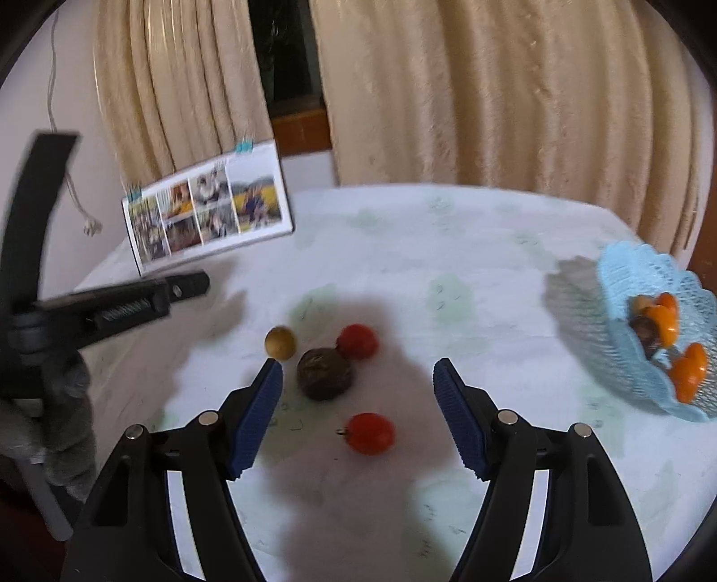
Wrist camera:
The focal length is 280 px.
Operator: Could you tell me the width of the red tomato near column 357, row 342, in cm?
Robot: roughly 3.0 cm
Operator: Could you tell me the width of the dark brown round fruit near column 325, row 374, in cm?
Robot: roughly 3.8 cm
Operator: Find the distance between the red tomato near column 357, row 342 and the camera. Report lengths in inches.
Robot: Maybe 7.6 in.
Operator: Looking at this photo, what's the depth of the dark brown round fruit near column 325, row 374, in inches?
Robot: Close to 6.8 in.
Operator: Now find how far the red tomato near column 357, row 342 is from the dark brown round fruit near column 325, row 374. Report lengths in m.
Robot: It comes to 0.034 m.
